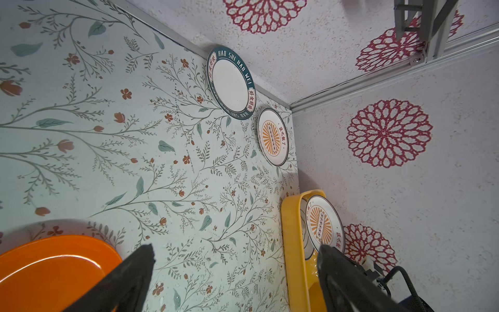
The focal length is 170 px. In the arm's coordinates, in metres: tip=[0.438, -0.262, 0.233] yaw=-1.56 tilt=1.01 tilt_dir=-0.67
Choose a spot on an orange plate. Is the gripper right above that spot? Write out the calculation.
Orange plate: at (52, 269)
Spot straight below the gripper: (119, 223)
Offset right in the image ≈ -0.060 m
Offset up in the image ≈ -0.040 m
Image right, in the arm's axes = (cos(yaw), sin(yaw)) = (cos(-1.56), sin(-1.56)) = (0.011, -1.000)
Image up, in the arm's axes = (-sin(yaw), cos(yaw)) = (1.000, 0.011)
Move = offset right * image right + offset up * image up = -0.060 * (0.011, -1.000) + (-0.040) * (1.000, 0.011) = (-0.041, 0.060) m
Target = tip + move = (0.438, -0.262) + (-0.041, 0.060) = (0.397, -0.202) m
Length of the move = sqrt((-0.041)^2 + 0.060^2) = 0.073 m
Lined up (within 0.02 m)? 0.073 >= 0.02, so no
